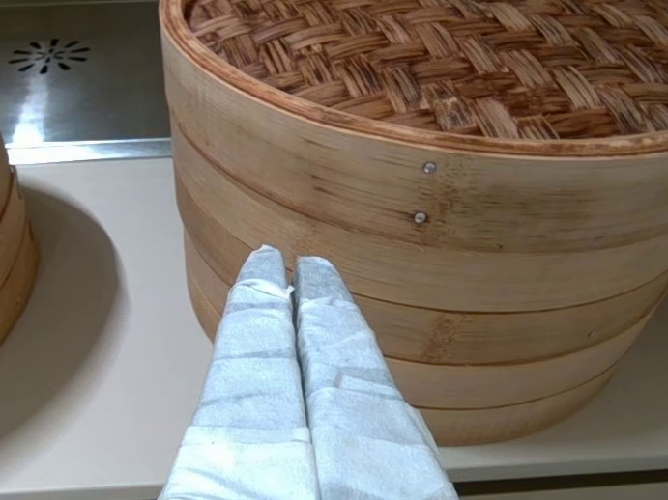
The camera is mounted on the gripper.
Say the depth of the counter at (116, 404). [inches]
12.2 in
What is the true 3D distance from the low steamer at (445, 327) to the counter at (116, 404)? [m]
0.172 m
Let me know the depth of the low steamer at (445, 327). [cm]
26.2 cm
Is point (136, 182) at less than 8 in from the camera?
No
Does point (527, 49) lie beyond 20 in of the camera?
No
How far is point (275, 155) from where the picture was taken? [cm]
24.5 cm
